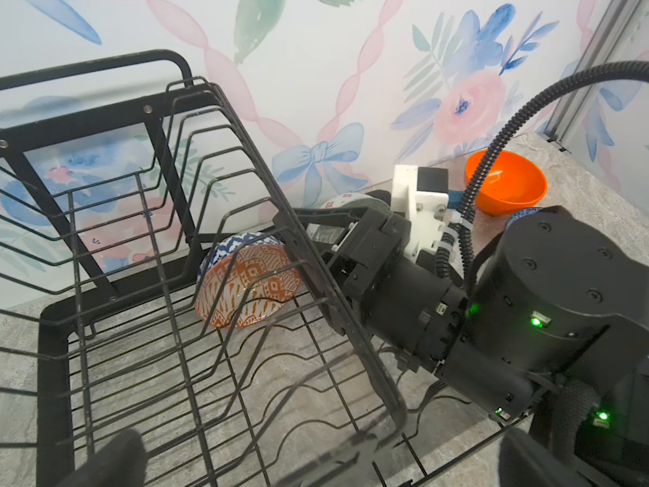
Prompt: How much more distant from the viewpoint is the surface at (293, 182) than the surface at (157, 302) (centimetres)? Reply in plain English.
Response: Measured from the camera, the surface at (293, 182) sits behind the surface at (157, 302) by 11.2 cm.

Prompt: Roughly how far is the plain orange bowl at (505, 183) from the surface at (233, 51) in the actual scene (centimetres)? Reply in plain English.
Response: The actual distance between the plain orange bowl at (505, 183) and the surface at (233, 51) is close to 42.1 cm.

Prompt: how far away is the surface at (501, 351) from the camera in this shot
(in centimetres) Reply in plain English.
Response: The distance between the lens and the surface at (501, 351) is 18.7 cm.

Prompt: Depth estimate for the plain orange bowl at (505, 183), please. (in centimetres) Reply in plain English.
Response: Relative to the camera, the plain orange bowl at (505, 183) sits at a depth of 55.2 cm.

